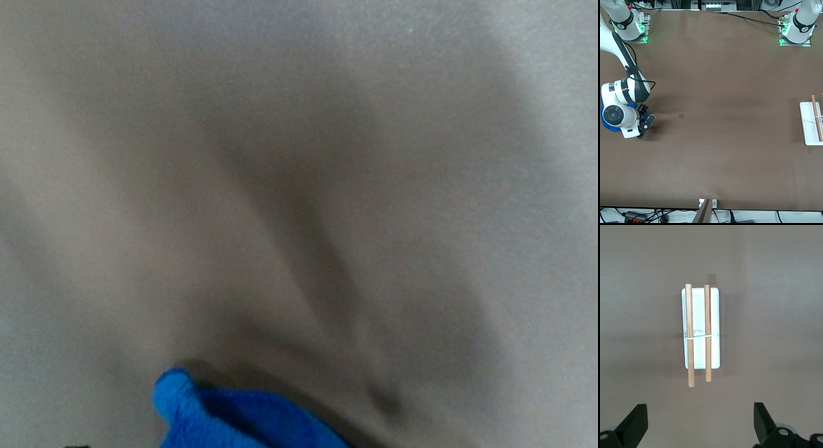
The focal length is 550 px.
Q: Compare the spot at pixel (349, 99) with the spot at pixel (47, 337): which one is closer to the camera?
A: the spot at pixel (349, 99)
Q: Compare the spot at pixel (3, 397) with the spot at pixel (352, 94): which one is closer to the camera?
A: the spot at pixel (352, 94)
Q: How far is the spot at pixel (331, 320) from where the picture was taken?
A: around 16.9 cm
Q: How far from the camera would you say the spot at pixel (524, 222) is?
A: around 15.4 cm
Q: Check: the spot at pixel (568, 312) nearer than 22 cm to camera?
A: yes
Q: How far is the spot at pixel (524, 222) to the spot at pixel (349, 99)?
A: around 6.0 cm
Q: What's the 3D distance the spot at pixel (331, 320) to the spot at pixel (47, 337)?
A: around 10.0 cm
